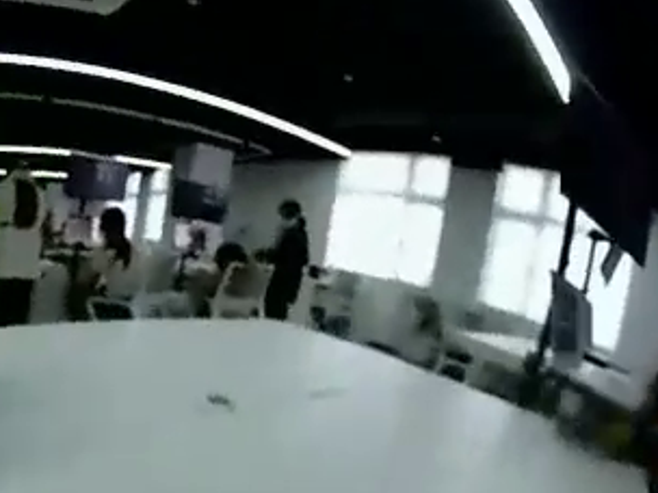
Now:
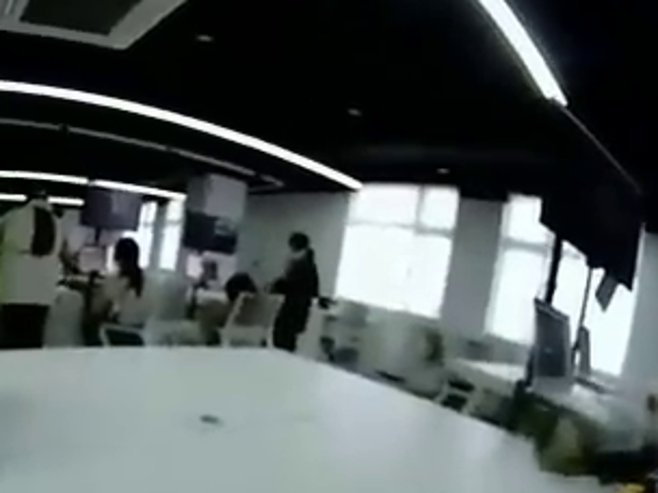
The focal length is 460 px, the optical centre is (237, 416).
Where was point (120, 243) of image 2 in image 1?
[105, 213]
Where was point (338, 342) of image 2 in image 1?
[329, 311]
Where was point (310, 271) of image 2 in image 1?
[301, 240]
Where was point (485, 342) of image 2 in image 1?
[478, 312]
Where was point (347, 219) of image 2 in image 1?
[337, 187]
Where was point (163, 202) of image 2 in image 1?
[148, 172]
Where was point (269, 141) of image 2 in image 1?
[258, 108]
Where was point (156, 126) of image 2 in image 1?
[142, 94]
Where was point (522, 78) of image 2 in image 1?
[525, 48]
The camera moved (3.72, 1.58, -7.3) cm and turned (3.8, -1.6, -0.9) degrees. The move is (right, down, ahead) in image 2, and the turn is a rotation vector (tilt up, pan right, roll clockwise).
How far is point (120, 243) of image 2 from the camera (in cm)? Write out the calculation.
In image 1: (105, 213)
Lens distortion: too large to triangulate
Depth by eye ≈ 281.3 cm
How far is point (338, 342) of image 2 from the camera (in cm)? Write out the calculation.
In image 1: (329, 311)
Lens distortion: small
Corrected for the turn = (329, 311) rotated by (-3.8, 1.6, 0.9) degrees = (343, 344)
Shift in x = 343 - 338 = 5 px, too small to triangulate
Depth by eye ≈ 462.7 cm
